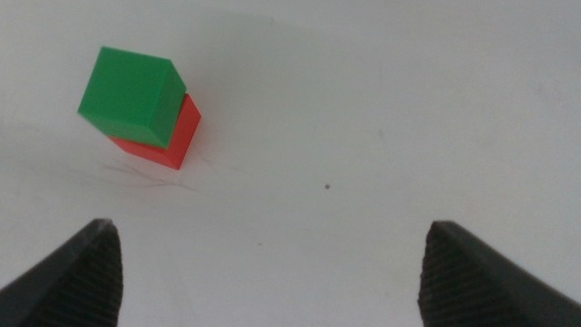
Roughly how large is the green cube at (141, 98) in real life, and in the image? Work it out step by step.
Real size ≈ 6.5 cm
Endpoints: (88, 82), (178, 110)
Apparent size = sqrt((178 - 88)^2 + (110 - 82)^2) = 94 px
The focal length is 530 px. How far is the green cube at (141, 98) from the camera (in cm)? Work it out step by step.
Depth = focal length * real size / apparent size = 530 * 6.5 / 94 = 36.6 cm
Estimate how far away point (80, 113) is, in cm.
35.1
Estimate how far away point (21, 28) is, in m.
0.51
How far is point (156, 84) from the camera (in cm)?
35.0
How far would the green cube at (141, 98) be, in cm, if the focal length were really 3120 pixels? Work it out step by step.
Depth = focal length * real size / apparent size = 3120 * 6.5 / 94 = 215.7 cm
